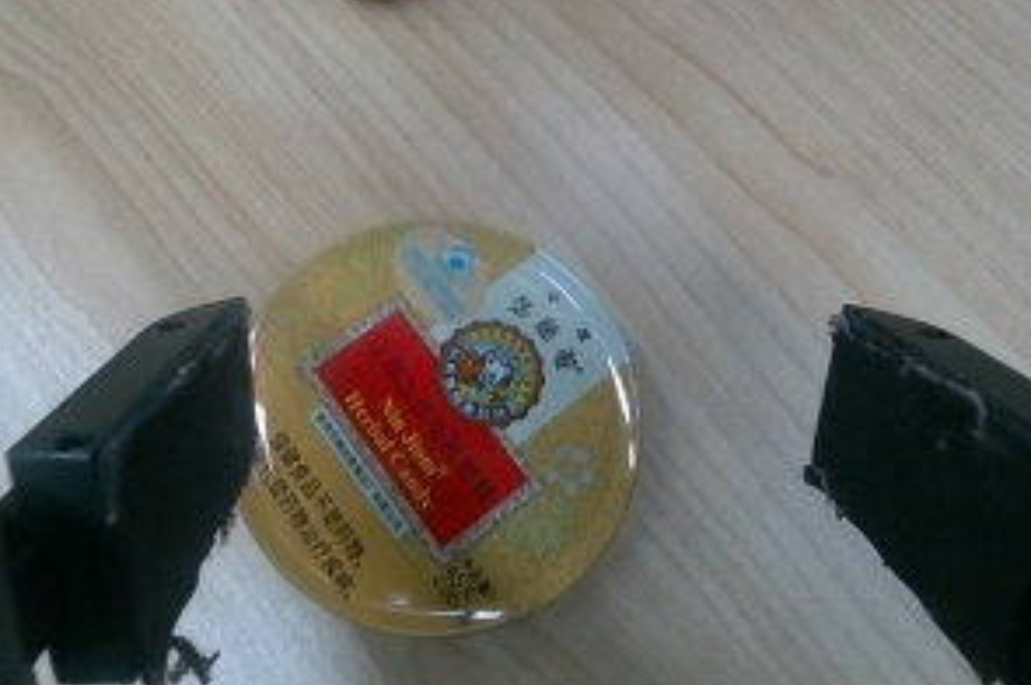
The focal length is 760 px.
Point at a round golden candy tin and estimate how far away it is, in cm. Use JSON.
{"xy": [445, 421], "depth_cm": 12.6}
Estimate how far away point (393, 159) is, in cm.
16.3
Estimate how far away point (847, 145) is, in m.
0.17
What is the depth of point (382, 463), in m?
0.12
